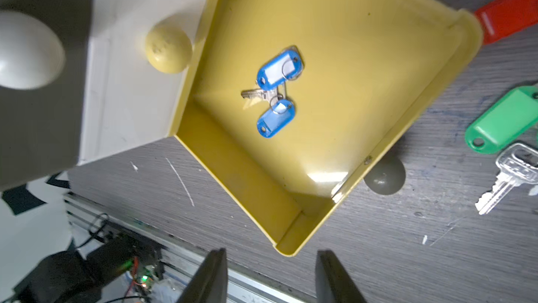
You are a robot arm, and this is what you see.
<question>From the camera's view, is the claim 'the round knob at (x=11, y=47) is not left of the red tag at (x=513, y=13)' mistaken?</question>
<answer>yes</answer>
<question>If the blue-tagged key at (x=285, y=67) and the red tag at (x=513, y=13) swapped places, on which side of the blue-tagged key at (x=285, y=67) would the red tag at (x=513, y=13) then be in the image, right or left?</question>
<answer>left</answer>
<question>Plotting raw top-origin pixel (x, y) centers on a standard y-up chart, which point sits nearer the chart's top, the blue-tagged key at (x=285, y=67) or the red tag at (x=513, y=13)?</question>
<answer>the blue-tagged key</answer>
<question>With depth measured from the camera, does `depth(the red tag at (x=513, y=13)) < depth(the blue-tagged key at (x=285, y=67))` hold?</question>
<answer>yes</answer>
